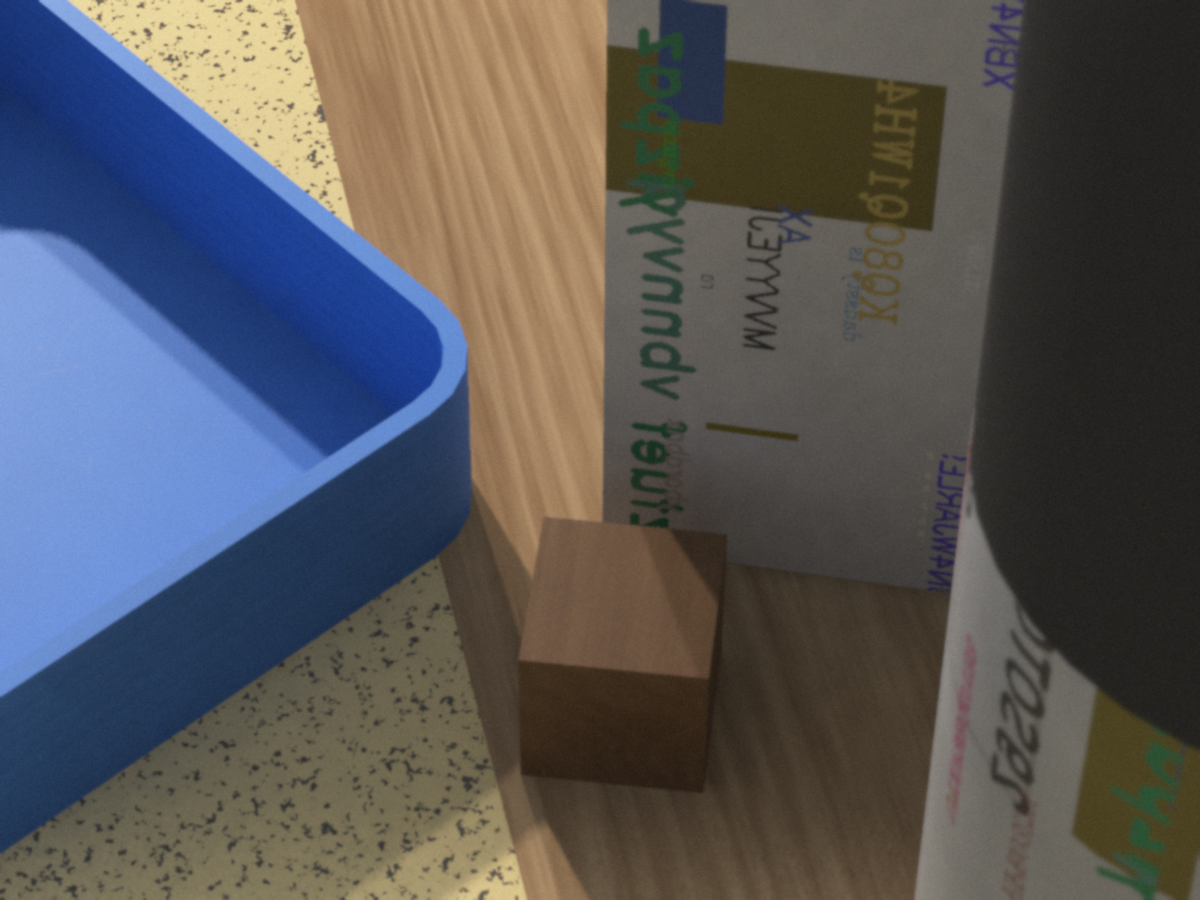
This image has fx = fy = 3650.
Prompt: How far away does the block at pixel [621, 654] sit from the point where this was shot? Answer in centimeters.
Response: 54.7cm.

Prompt: How far away does the surface at [609, 703] sit from the point where this was shot? Answer in centimeters.
Response: 55.2cm.

Prompt: How far away does the surface at [206, 645] sit from the point where this was shot? Answer in centimeters.
Response: 56.5cm.

Prompt: How far away does the surface at [923, 483] sit from the point where this was shot? Answer in centimeters.
Response: 57.3cm.

Prompt: How far away does the surface at [1173, 859] sit from the point where this was shot? Answer in centimeters.
Response: 39.2cm.

Prompt: How far away does the surface at [1007, 880] sit from the point where this was shot? Answer in centimeters.
Response: 42.1cm.

Prompt: I need to know: is the surface at [598, 119] over 100cm from the camera?
Response: No.

